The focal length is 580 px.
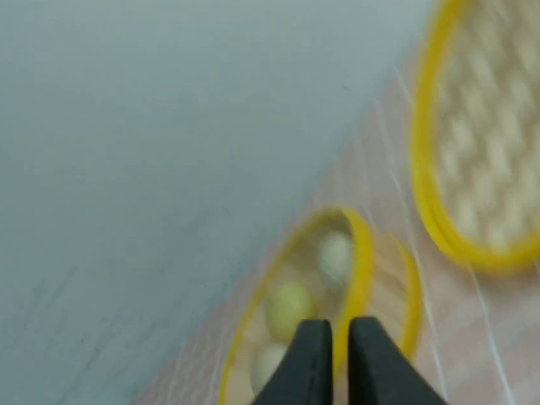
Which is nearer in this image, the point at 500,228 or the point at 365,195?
the point at 500,228

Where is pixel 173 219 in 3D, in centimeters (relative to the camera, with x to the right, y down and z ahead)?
(-13.5, 2.4, 82.6)

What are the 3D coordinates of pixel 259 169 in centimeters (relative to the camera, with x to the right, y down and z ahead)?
(-1.5, -4.6, 79.9)

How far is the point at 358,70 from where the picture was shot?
0.743m

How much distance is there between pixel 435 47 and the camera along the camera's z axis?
1.651 ft

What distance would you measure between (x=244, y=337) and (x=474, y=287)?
0.269 metres

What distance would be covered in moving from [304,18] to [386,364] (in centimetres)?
66.4

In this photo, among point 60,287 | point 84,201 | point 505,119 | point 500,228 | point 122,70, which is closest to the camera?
point 500,228

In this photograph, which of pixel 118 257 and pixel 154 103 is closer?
pixel 154 103

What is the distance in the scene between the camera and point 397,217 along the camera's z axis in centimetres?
57.3

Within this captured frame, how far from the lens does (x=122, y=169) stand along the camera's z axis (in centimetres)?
78.3

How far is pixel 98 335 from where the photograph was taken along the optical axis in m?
0.920

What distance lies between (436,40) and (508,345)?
0.892 ft

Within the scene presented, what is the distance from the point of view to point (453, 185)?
48.3cm

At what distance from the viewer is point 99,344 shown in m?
0.929

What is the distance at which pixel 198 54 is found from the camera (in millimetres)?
718

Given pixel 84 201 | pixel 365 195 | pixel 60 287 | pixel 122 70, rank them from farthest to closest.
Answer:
pixel 60 287 > pixel 84 201 > pixel 122 70 > pixel 365 195

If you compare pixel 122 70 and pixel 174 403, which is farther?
pixel 174 403

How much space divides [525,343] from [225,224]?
538mm

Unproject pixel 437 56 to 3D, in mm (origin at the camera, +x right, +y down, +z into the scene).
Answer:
(147, -128, 506)

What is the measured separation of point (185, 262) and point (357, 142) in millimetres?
308

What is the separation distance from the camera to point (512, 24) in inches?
17.38

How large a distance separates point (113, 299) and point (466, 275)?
23.64 inches
